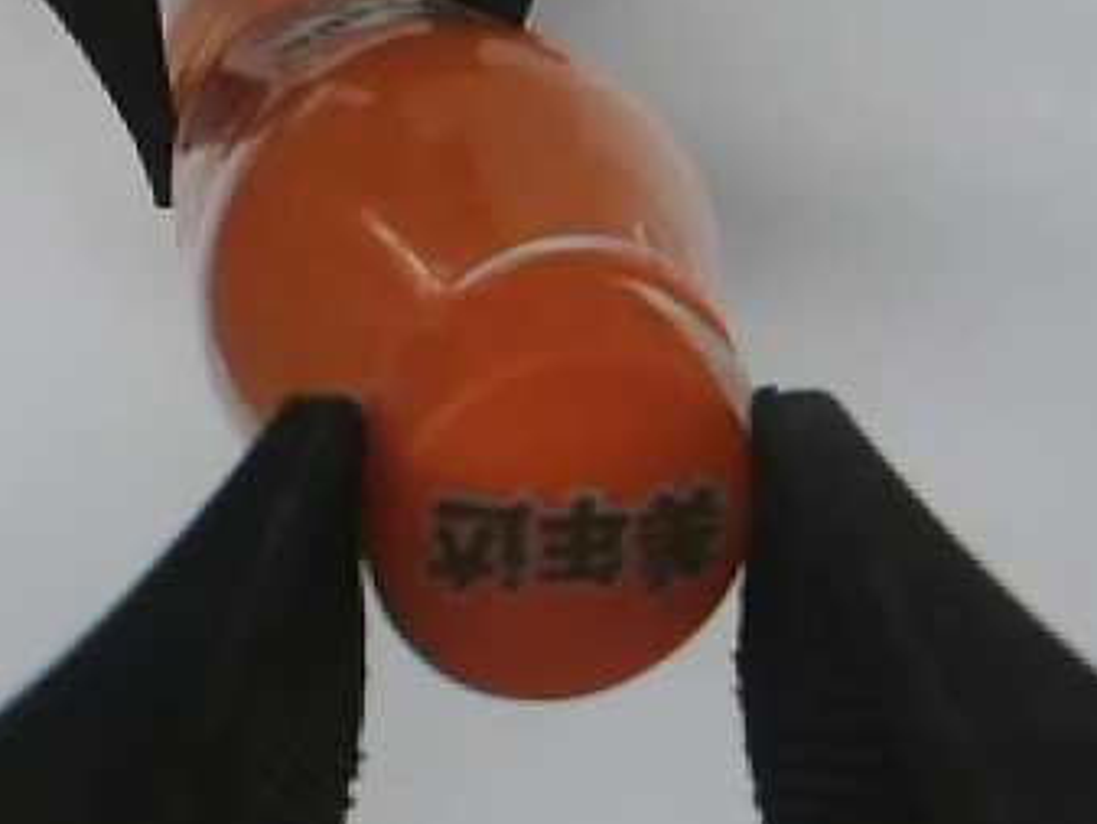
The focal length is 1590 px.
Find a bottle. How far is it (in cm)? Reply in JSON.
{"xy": [444, 232], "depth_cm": 14.4}
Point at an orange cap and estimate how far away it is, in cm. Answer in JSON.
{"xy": [558, 467], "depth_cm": 11.1}
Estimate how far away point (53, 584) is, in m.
0.357
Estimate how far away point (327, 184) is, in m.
0.157
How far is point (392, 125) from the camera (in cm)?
16.1
